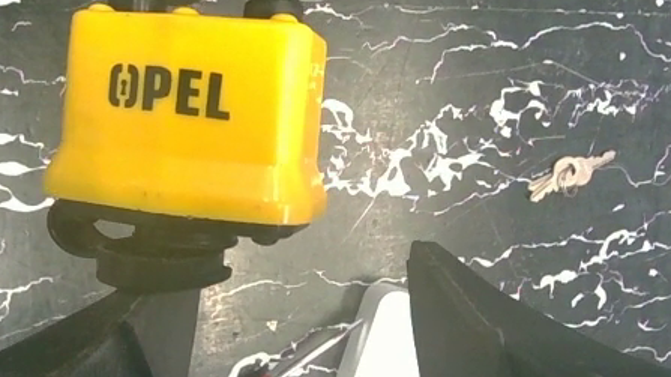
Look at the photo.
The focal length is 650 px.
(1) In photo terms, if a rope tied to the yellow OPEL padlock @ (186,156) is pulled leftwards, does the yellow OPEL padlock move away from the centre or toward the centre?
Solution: away from the centre
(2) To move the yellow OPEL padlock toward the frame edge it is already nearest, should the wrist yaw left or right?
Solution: right
